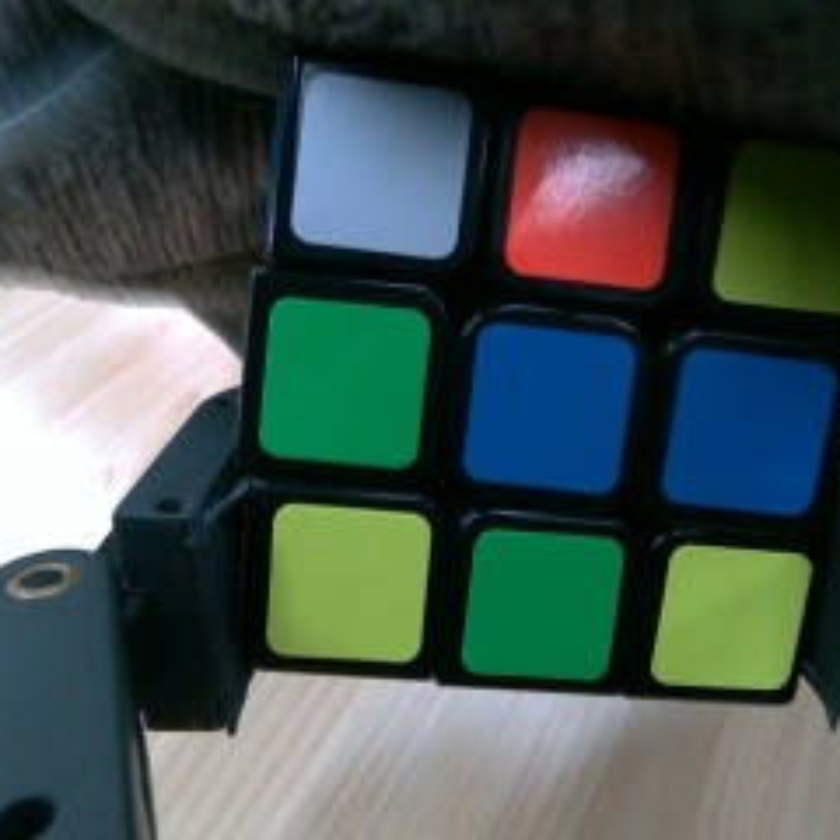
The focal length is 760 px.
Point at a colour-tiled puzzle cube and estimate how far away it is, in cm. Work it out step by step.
Location: (547, 404)
Endpoints: (245, 355), (826, 445)
Size in the image = √((826 - 245)² + (445 - 355)²) = 588 px
Actual size ≈ 6.0 cm
Depth = focal length × actual size / size in the image = 760 × 6.0 / 588 = 7.8 cm
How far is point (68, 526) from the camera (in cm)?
27.3
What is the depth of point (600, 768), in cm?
17.3
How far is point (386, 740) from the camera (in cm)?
18.8
